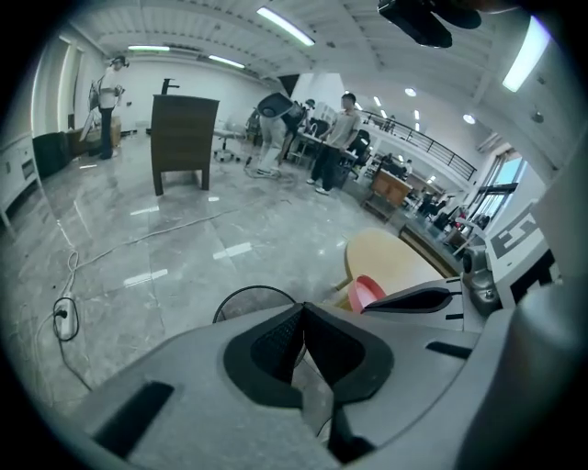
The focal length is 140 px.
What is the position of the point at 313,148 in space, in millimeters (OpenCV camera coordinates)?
(350, -2103, 3038)

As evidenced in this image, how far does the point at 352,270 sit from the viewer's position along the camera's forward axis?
272mm

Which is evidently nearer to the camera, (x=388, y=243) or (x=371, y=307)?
(x=371, y=307)

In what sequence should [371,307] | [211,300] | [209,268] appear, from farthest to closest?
[209,268] > [211,300] > [371,307]

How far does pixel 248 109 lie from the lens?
169.0cm

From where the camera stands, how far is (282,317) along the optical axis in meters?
0.09

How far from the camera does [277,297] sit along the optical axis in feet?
2.04

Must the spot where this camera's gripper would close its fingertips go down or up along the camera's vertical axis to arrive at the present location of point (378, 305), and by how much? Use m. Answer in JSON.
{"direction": "down", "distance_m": 0.024}

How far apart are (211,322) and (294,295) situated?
390 millimetres

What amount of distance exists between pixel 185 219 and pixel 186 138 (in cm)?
57.8

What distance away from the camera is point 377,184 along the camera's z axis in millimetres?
2051

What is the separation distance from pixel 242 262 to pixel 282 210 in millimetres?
676

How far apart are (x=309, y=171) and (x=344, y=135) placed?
4.528 ft

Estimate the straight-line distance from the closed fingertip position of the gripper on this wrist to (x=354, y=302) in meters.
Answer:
0.09

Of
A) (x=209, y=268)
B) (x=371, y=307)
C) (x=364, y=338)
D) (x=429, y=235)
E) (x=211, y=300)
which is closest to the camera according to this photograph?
(x=364, y=338)

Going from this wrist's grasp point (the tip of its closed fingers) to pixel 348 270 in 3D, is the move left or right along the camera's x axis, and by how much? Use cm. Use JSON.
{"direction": "right", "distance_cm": 9.5}

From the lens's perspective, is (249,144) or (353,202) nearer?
(353,202)

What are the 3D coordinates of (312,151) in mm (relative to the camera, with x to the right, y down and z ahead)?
(330, -2026, 3082)

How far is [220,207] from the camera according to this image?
0.97 meters

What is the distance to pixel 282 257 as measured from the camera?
0.83 meters

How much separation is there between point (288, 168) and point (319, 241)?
6.822ft

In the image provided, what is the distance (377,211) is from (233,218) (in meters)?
2.33

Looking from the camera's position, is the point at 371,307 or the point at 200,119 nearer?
the point at 371,307

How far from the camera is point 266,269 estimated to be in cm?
72.0

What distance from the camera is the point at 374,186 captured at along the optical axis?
2.09 metres

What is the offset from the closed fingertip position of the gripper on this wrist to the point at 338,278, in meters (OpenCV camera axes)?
(0.244, 0.226, 0.742)

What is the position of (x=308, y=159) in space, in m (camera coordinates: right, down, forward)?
(0.221, -1.870, 3.174)
